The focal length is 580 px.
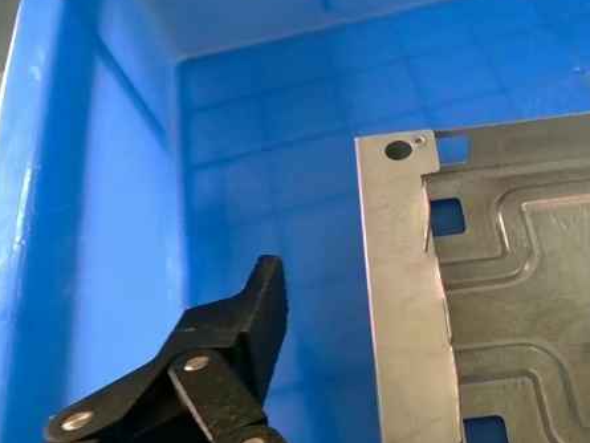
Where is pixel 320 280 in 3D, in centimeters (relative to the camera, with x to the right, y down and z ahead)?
(0.8, 1.8, 17.2)

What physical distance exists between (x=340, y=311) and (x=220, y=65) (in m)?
0.113

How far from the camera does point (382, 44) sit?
0.217 metres

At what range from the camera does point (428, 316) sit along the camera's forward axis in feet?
0.418

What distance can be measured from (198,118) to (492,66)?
107 millimetres

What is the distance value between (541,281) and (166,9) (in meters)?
0.160

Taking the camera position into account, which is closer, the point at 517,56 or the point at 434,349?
the point at 434,349

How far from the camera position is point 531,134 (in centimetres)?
15.9

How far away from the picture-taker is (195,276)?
18.3cm

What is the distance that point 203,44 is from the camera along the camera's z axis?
231 mm

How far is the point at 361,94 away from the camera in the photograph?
0.677 ft

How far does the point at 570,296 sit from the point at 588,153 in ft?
0.153

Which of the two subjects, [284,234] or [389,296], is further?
[284,234]

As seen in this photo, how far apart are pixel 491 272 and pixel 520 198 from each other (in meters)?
0.027

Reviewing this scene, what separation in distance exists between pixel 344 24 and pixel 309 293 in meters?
0.114

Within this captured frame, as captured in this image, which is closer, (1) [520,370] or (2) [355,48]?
(1) [520,370]

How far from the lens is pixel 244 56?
22.9cm

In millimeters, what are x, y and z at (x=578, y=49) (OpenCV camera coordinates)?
(101, -62, 194)

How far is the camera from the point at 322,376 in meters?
0.156

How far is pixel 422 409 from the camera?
0.380ft

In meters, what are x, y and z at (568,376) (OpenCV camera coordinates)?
(0.068, 0.039, 0.134)
